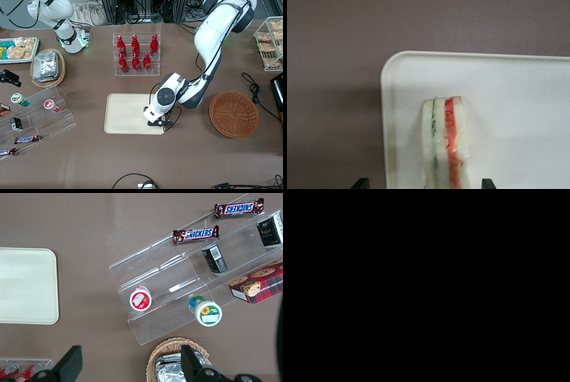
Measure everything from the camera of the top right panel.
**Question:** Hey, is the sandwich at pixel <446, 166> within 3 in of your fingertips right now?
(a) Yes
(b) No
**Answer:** a

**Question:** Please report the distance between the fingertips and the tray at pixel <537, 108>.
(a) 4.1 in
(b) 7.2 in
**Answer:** b

